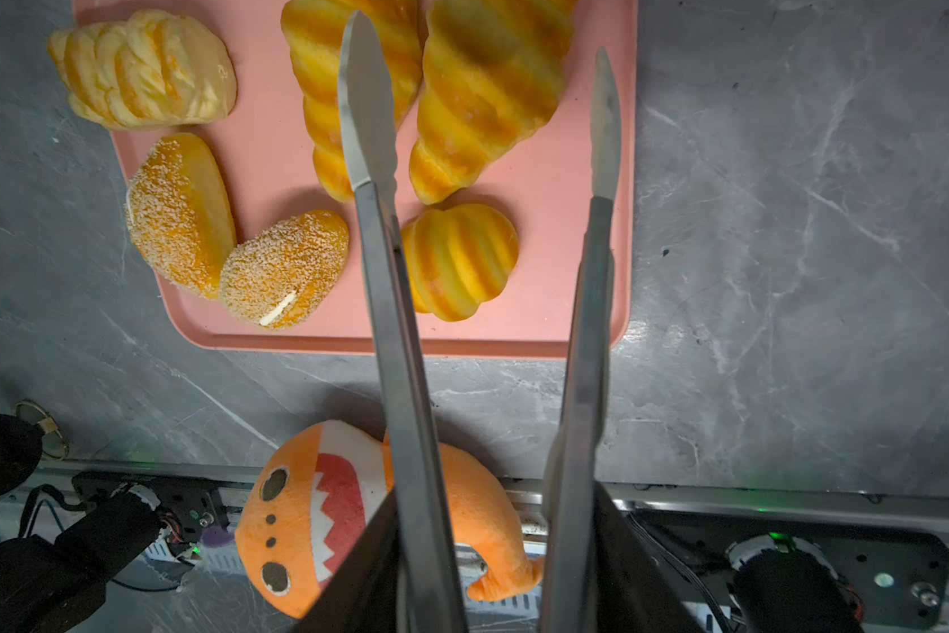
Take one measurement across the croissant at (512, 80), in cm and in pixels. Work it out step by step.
Actual size ≈ 7.5 cm
Opposite edges: (423, 70), (563, 87)
Size in pixels = √((563 - 423)² + (87 - 70)²) = 141 px
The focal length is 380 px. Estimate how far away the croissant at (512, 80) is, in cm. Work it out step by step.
Depth = focal length × actual size / size in pixels = 380 × 7.5 / 141 = 20.2 cm
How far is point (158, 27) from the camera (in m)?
0.226
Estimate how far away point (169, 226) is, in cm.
25.3
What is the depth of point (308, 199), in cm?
28.2
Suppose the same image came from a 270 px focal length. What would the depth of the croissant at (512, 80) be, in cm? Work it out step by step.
Depth = focal length × actual size / size in pixels = 270 × 7.5 / 141 = 14.4 cm
